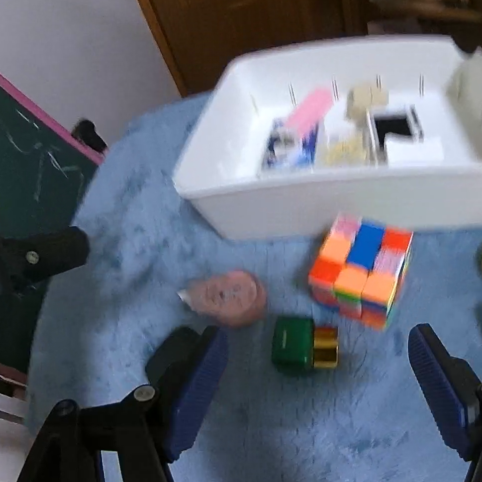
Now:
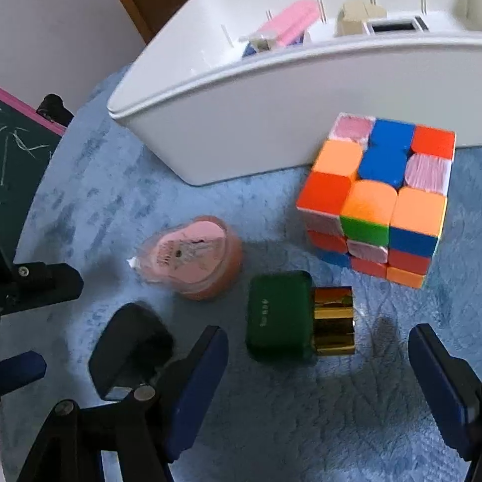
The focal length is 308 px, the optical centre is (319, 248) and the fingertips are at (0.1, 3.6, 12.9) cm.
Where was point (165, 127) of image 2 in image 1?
[218, 207]
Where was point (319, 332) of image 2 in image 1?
[316, 353]
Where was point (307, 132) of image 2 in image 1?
[316, 218]
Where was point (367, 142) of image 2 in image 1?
[354, 237]
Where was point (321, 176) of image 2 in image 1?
[324, 259]
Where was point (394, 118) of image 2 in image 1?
[374, 217]
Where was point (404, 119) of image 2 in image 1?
[381, 218]
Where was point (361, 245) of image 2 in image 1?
[345, 302]
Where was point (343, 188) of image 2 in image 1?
[337, 267]
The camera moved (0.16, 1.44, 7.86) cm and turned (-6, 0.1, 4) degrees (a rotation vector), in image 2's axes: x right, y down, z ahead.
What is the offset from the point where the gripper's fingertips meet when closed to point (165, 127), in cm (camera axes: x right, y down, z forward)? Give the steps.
In image 1: (218, 207)
Lens distortion: too large to triangulate
Depth ≈ 13.7 cm
Right of the camera ≈ -8.1 cm
Down from the camera ≈ -6.3 cm
From the fingertips = (right, down, depth) − fingertips = (-8.1, -6.3, 13.7) − (0.1, 3.6, 12.9) = (-8.2, -9.9, 0.8) cm
Between the fingers? no
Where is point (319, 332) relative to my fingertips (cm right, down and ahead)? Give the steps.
In image 1: (316, 353)
Lens distortion: too large to triangulate
Depth ≈ 11.3 cm
Right of the camera = (x − centre x) × depth ÷ focal length = (319 − 319) × 11.3 ÷ 308 = 0.0 cm
Down from the camera = (y − centre y) × depth ÷ focal length = (332 − 248) × 11.3 ÷ 308 = 3.1 cm
From the fingertips = (right, down, depth) − fingertips = (0.0, 3.1, 11.3) − (0.1, 3.6, 12.9) = (-0.1, -0.5, -1.6) cm
Between the fingers? yes
